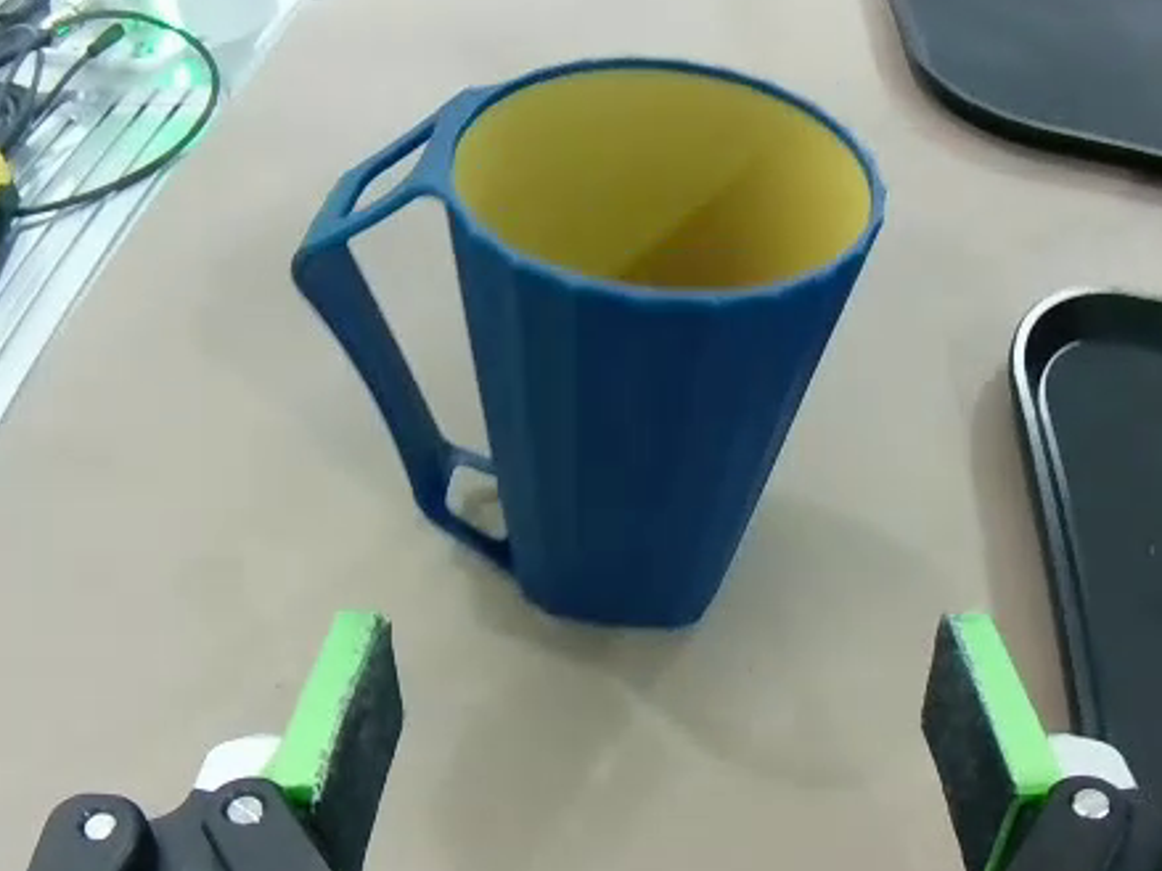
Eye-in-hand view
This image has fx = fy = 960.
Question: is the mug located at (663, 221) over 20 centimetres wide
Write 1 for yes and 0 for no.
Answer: 0

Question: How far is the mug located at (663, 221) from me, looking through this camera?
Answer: roughly 21.4 centimetres

